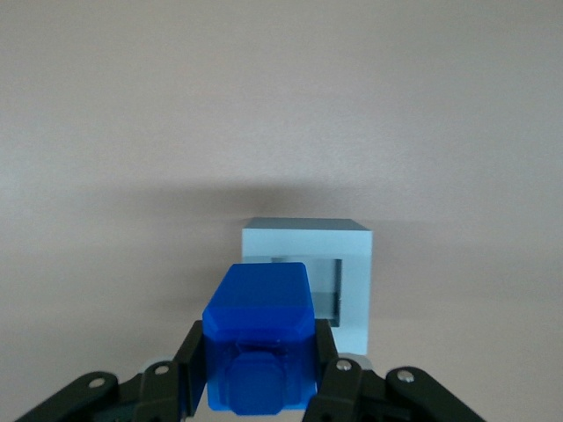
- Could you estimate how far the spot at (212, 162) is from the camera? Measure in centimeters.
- 30.6cm
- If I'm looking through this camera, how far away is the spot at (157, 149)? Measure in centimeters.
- 30.5cm
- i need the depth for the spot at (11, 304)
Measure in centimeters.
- 31.9cm
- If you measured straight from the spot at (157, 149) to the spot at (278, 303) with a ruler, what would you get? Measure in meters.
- 0.215m
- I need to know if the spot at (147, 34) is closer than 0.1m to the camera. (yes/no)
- No
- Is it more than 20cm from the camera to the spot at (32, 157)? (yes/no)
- Yes
